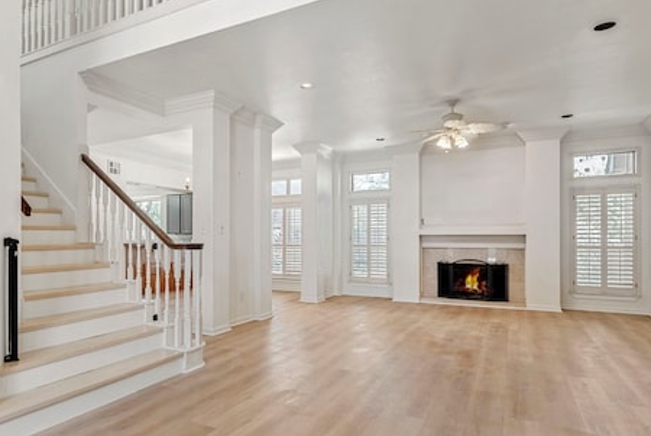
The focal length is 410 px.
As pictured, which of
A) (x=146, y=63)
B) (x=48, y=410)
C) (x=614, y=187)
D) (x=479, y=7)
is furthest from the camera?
(x=614, y=187)

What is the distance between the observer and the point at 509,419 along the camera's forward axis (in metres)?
2.78

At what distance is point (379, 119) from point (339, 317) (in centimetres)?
303

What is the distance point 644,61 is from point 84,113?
584 cm

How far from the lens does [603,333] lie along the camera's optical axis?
5.45 m

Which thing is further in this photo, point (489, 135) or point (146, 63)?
point (489, 135)

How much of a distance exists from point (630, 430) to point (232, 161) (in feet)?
15.8

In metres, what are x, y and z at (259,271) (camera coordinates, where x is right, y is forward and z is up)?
(-0.99, 5.97, -0.80)

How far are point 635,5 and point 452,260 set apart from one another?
509 cm

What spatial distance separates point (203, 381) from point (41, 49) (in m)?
4.19

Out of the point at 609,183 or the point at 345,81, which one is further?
the point at 609,183

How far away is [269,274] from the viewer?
20.3 ft

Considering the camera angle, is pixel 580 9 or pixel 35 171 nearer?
pixel 580 9

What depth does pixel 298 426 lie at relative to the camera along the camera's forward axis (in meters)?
2.52

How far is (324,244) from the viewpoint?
823cm

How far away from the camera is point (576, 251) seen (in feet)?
23.9

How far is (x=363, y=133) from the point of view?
7.21m

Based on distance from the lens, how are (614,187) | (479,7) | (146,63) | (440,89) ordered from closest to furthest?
1. (479,7)
2. (146,63)
3. (440,89)
4. (614,187)

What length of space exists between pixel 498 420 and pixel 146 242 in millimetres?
3124

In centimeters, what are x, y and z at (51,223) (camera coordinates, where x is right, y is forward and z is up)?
(-292, 411, -6)

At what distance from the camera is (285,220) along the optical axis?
933 centimetres

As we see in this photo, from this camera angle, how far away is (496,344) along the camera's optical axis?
191 inches

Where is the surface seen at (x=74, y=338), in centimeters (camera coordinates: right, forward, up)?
(-196, 297, -94)
